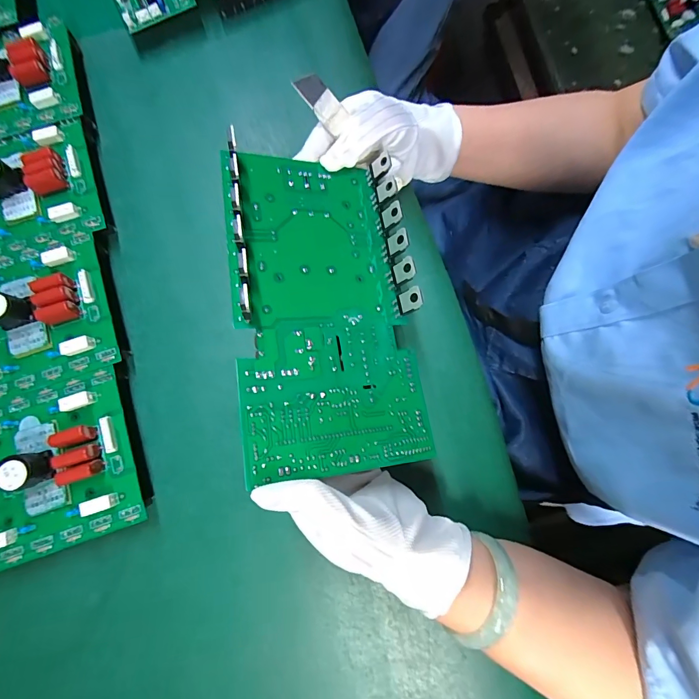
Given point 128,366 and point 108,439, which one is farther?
point 128,366

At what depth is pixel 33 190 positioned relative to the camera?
0.319 m

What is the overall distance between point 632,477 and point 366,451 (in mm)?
174

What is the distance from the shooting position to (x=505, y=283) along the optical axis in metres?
0.454

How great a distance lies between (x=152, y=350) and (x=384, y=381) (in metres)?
0.217

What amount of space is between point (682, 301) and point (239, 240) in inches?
10.71

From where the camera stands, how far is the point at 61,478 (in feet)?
0.919

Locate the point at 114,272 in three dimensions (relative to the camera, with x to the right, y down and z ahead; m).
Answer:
(-0.220, -0.072, 0.348)

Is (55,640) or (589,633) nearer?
(589,633)

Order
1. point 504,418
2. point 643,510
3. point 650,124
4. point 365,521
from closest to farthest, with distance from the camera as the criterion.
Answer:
1. point 365,521
2. point 643,510
3. point 650,124
4. point 504,418

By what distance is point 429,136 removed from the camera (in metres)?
0.328

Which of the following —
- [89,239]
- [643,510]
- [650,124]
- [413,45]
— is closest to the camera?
[643,510]

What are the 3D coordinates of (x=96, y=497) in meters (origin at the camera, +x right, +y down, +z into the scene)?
(-0.196, 0.113, 0.293)

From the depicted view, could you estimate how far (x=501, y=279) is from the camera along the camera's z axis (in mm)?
469

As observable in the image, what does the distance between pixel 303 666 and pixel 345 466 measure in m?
0.192

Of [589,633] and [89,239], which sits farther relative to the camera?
[89,239]

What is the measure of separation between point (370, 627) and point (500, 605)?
0.374 ft

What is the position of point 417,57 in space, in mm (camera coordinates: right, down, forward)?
(134, -582, 752)

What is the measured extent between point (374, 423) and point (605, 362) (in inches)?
7.05

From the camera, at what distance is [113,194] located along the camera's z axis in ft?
1.175

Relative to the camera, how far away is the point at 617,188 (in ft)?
1.001

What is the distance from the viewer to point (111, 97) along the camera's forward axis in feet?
1.228

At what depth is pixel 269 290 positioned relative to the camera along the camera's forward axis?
0.252 m
